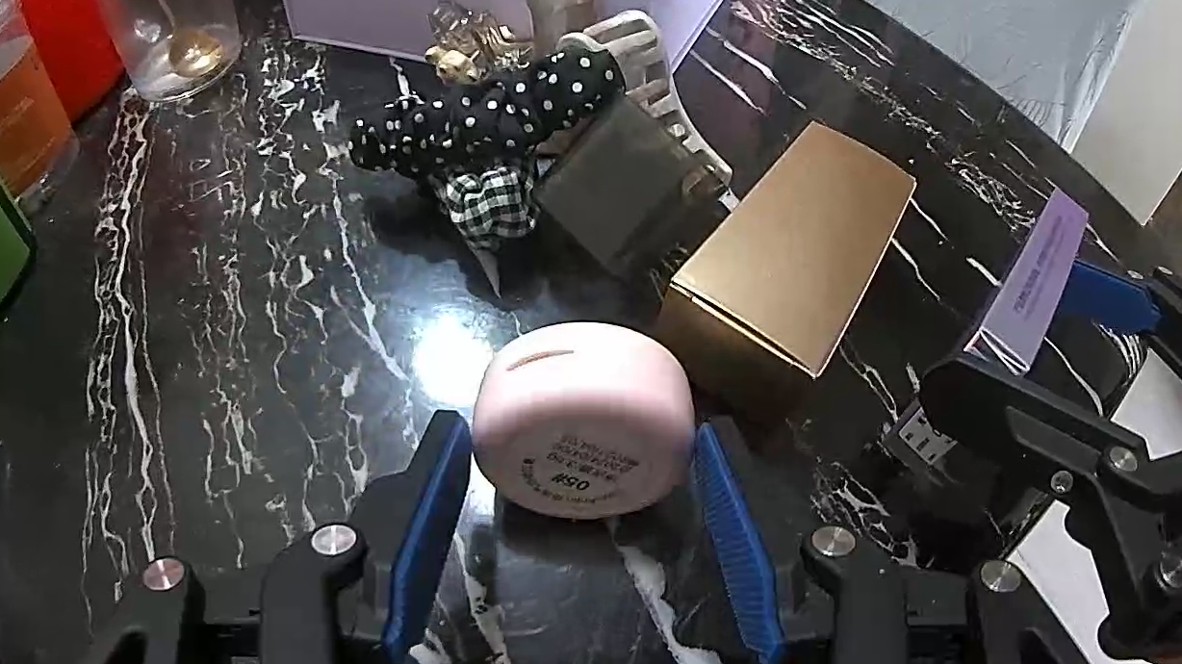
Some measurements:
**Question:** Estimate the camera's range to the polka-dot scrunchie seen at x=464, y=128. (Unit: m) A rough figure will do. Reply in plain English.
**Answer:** Along the camera's viewing axis, the polka-dot scrunchie seen at x=464, y=128 is 0.18m out.

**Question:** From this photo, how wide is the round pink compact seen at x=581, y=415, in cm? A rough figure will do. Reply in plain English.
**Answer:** Edge to edge, the round pink compact seen at x=581, y=415 spans 4cm.

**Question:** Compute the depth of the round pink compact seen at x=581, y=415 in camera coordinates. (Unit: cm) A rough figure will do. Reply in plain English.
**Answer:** The distance between the lens and the round pink compact seen at x=581, y=415 is 11cm.

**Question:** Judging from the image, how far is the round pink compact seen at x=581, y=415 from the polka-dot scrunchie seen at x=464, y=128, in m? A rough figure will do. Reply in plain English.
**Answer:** A straight line from the round pink compact seen at x=581, y=415 to the polka-dot scrunchie seen at x=464, y=128 would be 0.11m long.

